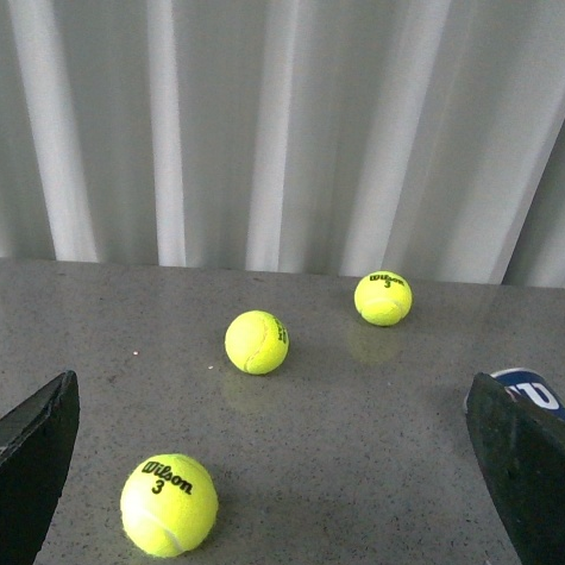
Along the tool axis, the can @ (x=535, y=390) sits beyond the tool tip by 0.23 m.
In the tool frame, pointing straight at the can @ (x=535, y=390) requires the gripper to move down.
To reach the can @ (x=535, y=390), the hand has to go right.
